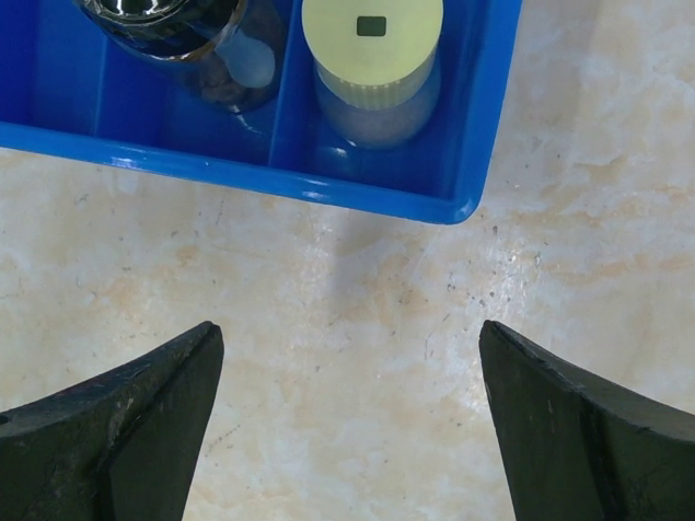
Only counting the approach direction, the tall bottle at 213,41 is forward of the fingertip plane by 3.9 inches.
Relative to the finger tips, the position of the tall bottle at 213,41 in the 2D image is higher.
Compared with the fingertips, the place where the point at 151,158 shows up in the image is higher.
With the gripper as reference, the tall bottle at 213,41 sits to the left.
